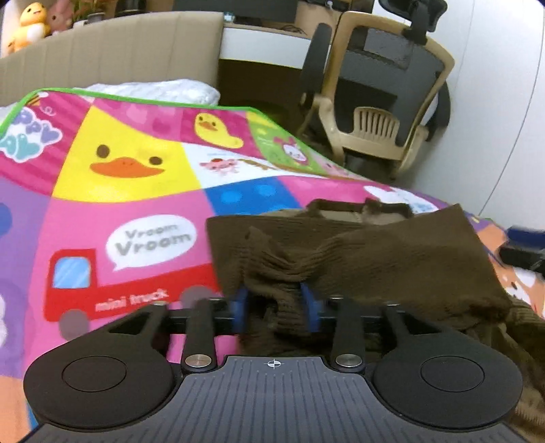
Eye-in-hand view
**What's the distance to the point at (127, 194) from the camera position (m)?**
0.260 m

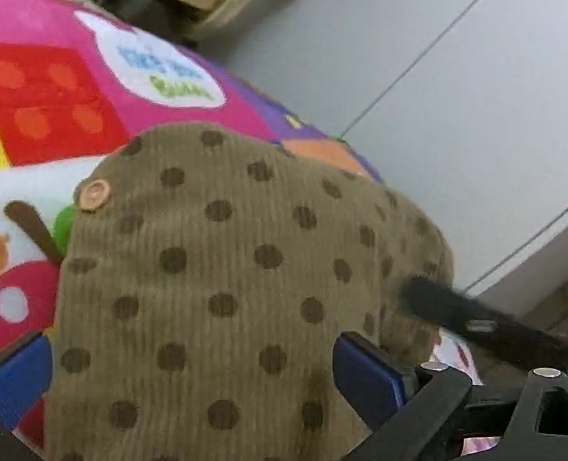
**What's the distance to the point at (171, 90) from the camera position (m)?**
0.394 m

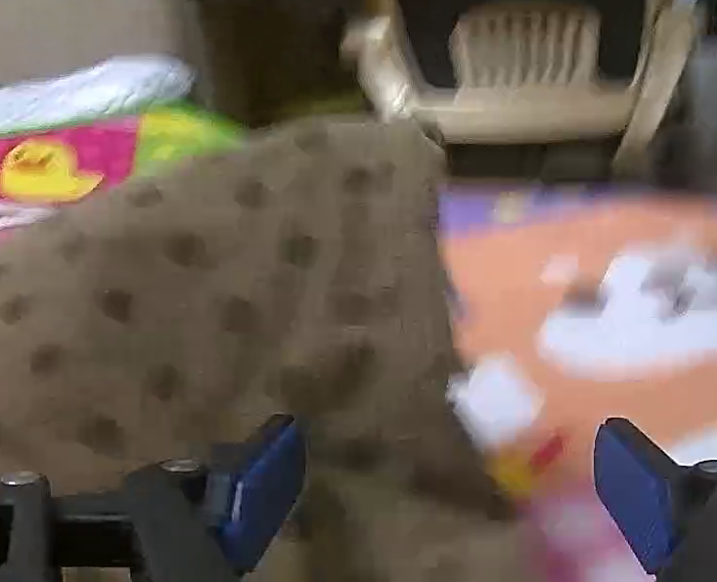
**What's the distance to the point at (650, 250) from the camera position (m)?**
0.377 m

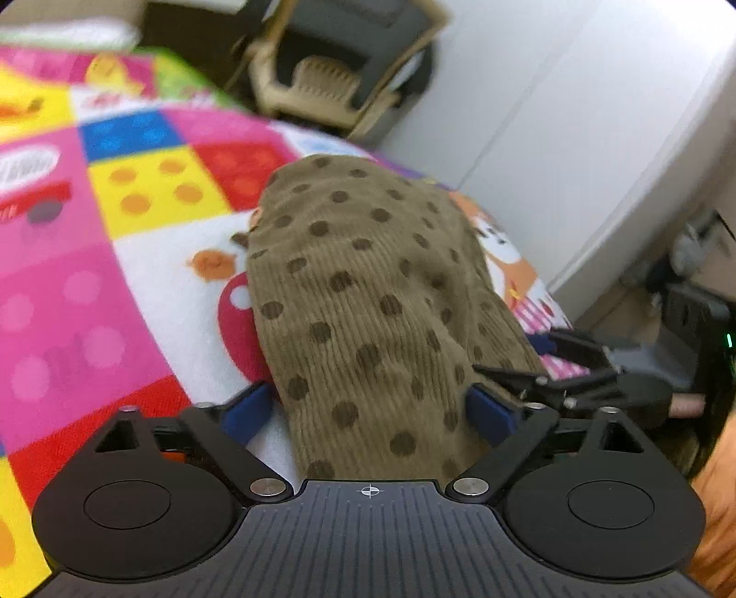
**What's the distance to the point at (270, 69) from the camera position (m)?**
0.727 m

